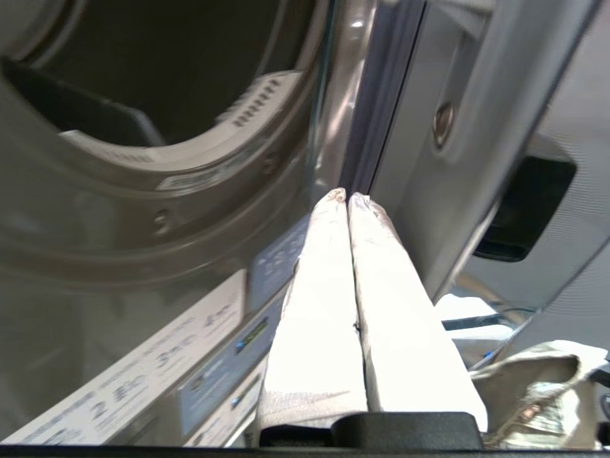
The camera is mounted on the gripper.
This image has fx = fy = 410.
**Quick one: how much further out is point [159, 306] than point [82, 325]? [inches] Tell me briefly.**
Around 2.9 in deeper.

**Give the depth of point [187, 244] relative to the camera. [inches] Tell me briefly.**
Close to 16.7 in.

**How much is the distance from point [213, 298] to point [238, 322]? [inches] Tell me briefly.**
I get 3.3 in.

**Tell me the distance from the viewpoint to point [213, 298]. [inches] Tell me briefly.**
18.7 in, roughly.

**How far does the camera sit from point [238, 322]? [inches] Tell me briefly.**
Somewhere near 21.4 in.

